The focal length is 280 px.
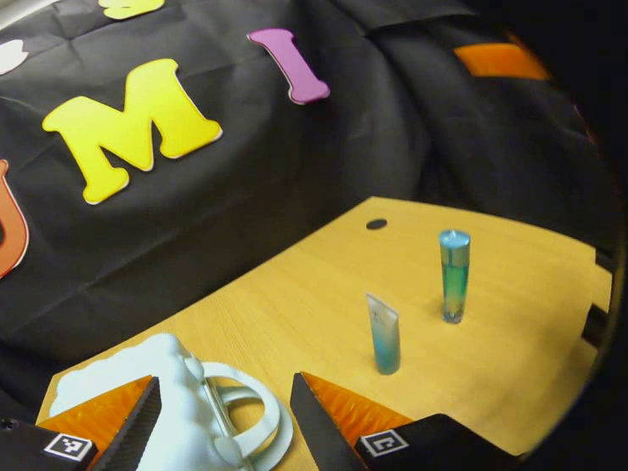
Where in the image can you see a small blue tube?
[384, 333]

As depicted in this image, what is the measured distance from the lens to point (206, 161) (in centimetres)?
54.2

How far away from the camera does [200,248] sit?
1.897 ft

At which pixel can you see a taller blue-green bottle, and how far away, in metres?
(453,275), 0.295 metres

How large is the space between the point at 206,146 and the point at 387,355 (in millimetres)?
552

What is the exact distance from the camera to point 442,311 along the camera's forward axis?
0.369 metres

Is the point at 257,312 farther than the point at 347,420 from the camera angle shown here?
Yes

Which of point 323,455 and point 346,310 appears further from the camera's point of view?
point 346,310

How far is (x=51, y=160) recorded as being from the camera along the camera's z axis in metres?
0.354

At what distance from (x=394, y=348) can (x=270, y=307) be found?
29.3 centimetres

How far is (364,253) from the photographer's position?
0.591 m

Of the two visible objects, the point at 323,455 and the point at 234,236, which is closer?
the point at 323,455

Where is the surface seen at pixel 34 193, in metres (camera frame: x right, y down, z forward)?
(-0.574, -0.135, 0.344)

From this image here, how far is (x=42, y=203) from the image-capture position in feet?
1.180

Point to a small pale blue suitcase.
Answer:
(188,456)

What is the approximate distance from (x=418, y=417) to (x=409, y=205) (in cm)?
63.0

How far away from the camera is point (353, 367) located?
0.321 m

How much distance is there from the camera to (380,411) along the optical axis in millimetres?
93

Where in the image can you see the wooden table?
(502,379)

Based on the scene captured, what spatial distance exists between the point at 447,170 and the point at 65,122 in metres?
1.110

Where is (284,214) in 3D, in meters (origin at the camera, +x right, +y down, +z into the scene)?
(-0.073, -0.059, 0.677)
